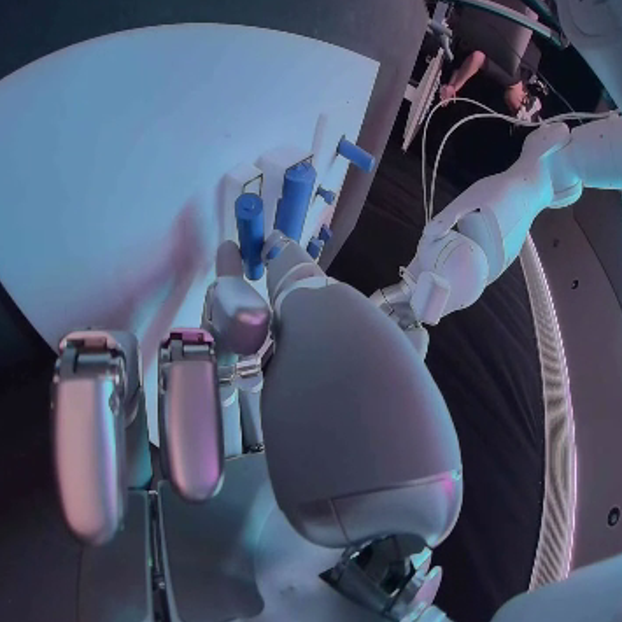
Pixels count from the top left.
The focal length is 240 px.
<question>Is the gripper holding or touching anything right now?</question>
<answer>The fingertips are at a blue cylinder, and they look to be touching or gripping it.</answer>
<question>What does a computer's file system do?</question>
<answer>It organizes how data is stored, named and retrieved on a storage device.</answer>
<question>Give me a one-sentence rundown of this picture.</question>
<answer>A robot hand reaches over a pale table with several blue cylindrical parts, with another white robot arm to the right and a person in the background.</answer>
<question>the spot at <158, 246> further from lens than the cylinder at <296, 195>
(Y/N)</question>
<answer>N</answer>
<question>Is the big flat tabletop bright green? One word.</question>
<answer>White</answer>
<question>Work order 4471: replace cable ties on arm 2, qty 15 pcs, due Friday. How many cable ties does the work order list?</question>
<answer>15 pcs</answer>
